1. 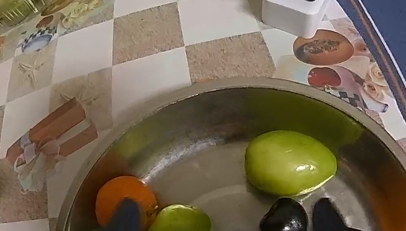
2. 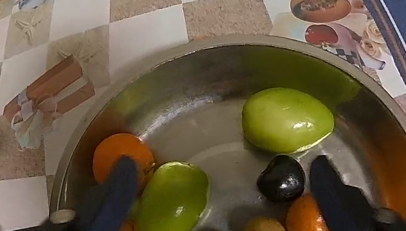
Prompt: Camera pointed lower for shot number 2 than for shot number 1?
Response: Yes.

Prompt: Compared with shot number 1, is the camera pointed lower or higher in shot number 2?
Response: Lower.

